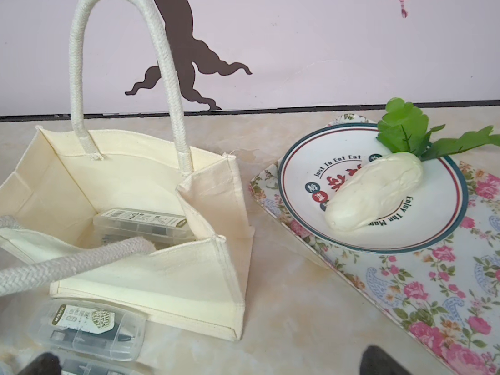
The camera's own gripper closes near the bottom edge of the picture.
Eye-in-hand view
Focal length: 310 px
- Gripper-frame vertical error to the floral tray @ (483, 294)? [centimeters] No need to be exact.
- 12 centimeters down.
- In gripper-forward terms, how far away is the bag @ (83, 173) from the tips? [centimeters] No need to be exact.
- 27 centimeters.
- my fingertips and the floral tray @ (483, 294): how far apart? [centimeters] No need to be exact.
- 32 centimeters.
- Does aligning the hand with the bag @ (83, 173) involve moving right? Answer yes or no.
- No.
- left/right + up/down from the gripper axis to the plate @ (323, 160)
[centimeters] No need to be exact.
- 15 centimeters to the right / 6 centimeters down.
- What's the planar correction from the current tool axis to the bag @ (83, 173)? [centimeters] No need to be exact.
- 15 centimeters to the left / 5 centimeters down.
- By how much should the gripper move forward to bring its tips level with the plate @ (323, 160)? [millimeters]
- 331 millimeters.
